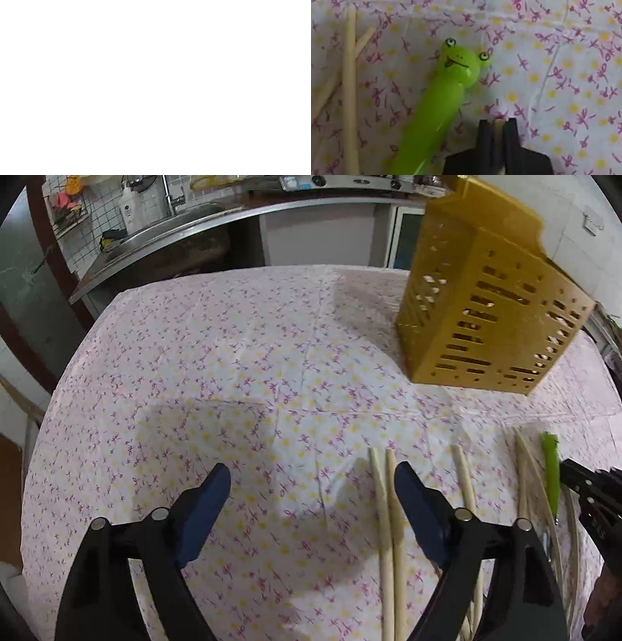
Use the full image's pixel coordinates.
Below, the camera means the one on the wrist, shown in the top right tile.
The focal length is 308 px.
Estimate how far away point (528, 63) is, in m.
0.143
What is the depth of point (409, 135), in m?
0.117
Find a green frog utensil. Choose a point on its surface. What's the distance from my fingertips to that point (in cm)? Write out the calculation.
Where the fingertips would meet: pixel (498, 132), depth ≈ 12.9 cm
Green frog utensil: pixel (440, 114), depth ≈ 12.0 cm
Forward = object depth - fingertip depth = 12.0 - 12.9 = -0.9 cm
Right of the fingertips ≈ -2.3 cm
Down from the fingertips ≈ -0.9 cm
Distance = √(forward² + right² + down²) = √((-0.9)² + (-2.3)² + (-0.9)²) = 2.6 cm
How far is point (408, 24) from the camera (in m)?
0.150
